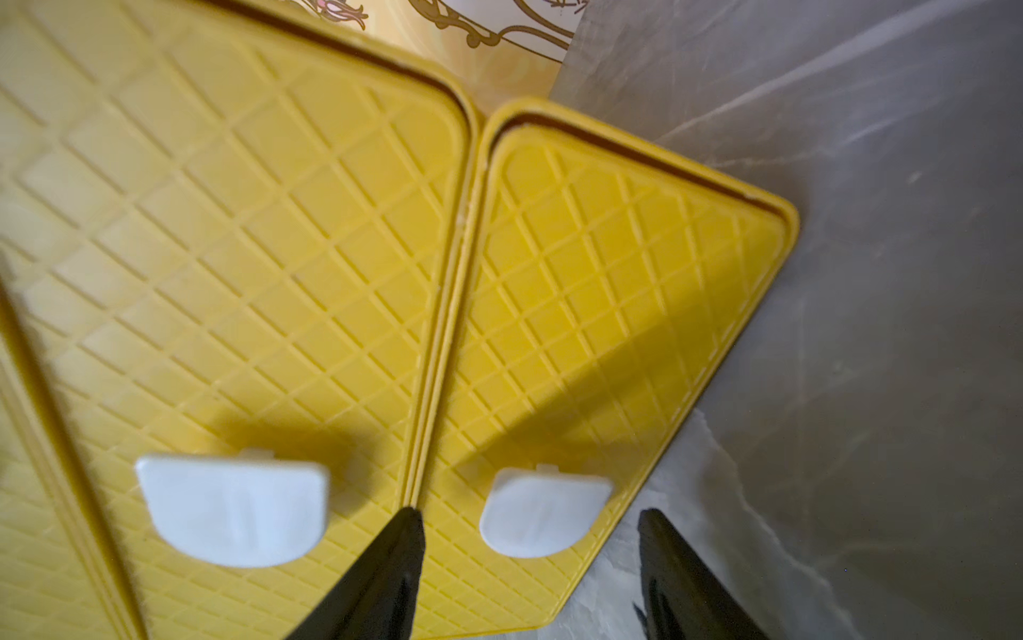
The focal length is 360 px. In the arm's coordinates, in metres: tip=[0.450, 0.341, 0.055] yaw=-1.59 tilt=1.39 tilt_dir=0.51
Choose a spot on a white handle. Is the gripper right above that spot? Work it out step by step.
White handle: pixel (544, 510)
Spot straight below the gripper: (522, 526)
Error right in the image: about 0.003 m
Error up in the image: about 0.003 m
Image right, in the arm's axes = (cos(yaw), sin(yaw)) = (cos(-1.59), sin(-1.59)) = (-0.019, -1.000)
Image up, in the arm's axes = (-sin(yaw), cos(yaw)) = (1.000, -0.019)
Move = error right * image right + error up * image up = 0.003 * (-0.019, -1.000) + 0.003 * (1.000, -0.019) = (0.003, -0.003) m
Goal = tip + move = (0.450, 0.341) + (0.003, -0.003) = (0.453, 0.338) m
Distance to move = sqrt(0.003^2 + (-0.003)^2) = 0.004 m
Lined up (within 0.02 m)? 0.004 < 0.02, so yes
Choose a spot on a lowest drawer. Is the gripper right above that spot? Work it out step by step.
Lowest drawer: pixel (608, 278)
Spot straight below the gripper: (522, 526)
Error right in the image: about 0.050 m
Error up in the image: about 0.040 m
Image right, in the arm's axes = (cos(yaw), sin(yaw)) = (cos(-1.59), sin(-1.59)) = (-0.019, -1.000)
Image up, in the arm's axes = (-sin(yaw), cos(yaw)) = (1.000, -0.019)
Move = error right * image right + error up * image up = 0.050 * (-0.019, -1.000) + 0.040 * (1.000, -0.019) = (0.039, -0.051) m
Goal = tip + move = (0.450, 0.341) + (0.039, -0.051) = (0.489, 0.290) m
Distance to move = sqrt(0.039^2 + (-0.051)^2) = 0.064 m
Lined up (within 0.02 m)? 0.064 >= 0.02, so no
